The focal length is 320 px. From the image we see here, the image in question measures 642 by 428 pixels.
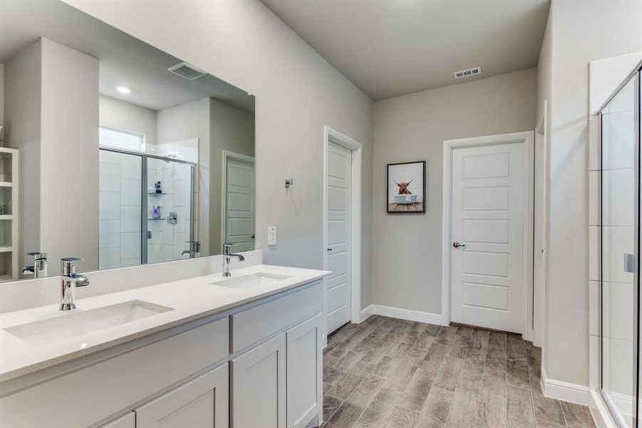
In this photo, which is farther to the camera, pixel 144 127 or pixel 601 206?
pixel 601 206

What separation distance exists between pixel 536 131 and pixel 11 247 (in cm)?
381

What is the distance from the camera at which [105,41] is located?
140cm

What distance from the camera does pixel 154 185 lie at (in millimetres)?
1595

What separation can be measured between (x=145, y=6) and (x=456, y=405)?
2.89 meters

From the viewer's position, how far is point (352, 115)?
358 centimetres

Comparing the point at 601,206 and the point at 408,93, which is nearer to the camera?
the point at 601,206

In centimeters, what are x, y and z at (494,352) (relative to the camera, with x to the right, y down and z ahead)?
(158, 126, 294)

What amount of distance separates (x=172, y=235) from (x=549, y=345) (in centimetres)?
253

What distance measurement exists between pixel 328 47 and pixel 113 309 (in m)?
2.61

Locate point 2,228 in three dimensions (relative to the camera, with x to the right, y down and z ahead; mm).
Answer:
(-1113, 51, 1127)

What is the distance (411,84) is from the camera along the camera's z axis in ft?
11.8

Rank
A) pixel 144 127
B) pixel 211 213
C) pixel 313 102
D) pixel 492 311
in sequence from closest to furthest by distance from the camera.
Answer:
pixel 144 127 → pixel 211 213 → pixel 313 102 → pixel 492 311

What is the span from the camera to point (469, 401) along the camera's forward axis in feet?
7.13

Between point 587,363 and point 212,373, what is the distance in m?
2.36

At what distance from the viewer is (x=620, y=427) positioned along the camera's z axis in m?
1.68

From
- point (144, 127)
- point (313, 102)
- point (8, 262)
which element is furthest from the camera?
point (313, 102)

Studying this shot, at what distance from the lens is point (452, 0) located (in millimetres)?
2254

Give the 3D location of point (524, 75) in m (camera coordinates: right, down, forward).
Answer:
(2.05, -1.39, 3.25)

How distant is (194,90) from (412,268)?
3.02 metres

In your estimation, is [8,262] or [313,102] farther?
[313,102]

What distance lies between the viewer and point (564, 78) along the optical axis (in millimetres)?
2186

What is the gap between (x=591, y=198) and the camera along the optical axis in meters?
2.09
